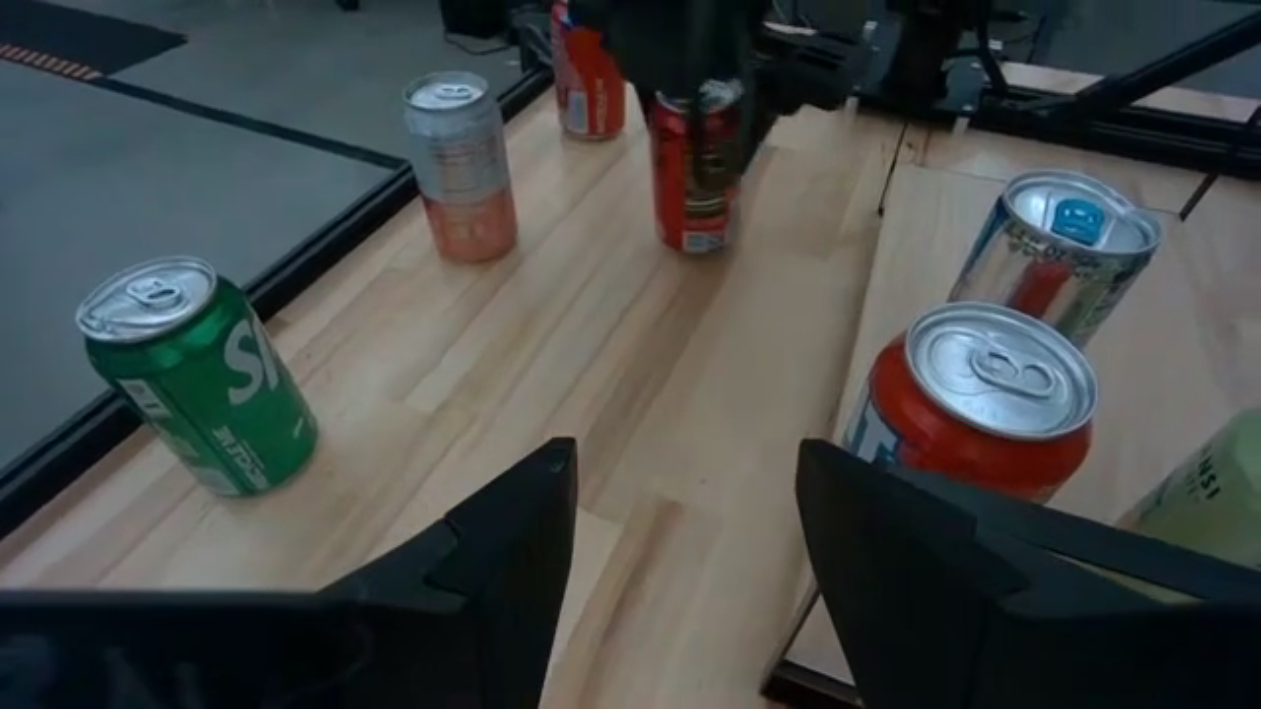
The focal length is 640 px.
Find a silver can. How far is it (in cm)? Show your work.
Pixel: (1066, 245)
Opposite edges: (988, 222), (1125, 290)
Span in pixels = √((1125 − 988)² + (290 − 222)²) = 153 px
Physical span ≈ 5.2 cm
Depth = focal length × physical span ÷ span in pixels = 640 × 5.2 ÷ 153 = 21.8 cm
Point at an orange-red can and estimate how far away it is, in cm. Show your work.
Pixel: (694, 186)
Opposite edges: (653, 167), (739, 167)
Span in pixels = 739 − 653 = 86 px
Physical span ≈ 6.2 cm
Depth = focal length × physical span ÷ span in pixels = 640 × 6.2 ÷ 86 = 46.1 cm
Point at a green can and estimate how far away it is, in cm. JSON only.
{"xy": [182, 353], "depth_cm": 27.2}
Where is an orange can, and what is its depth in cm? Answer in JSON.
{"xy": [974, 412], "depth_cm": 18.1}
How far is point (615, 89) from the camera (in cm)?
58.2
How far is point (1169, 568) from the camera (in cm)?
13.5
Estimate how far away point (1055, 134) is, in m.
0.612
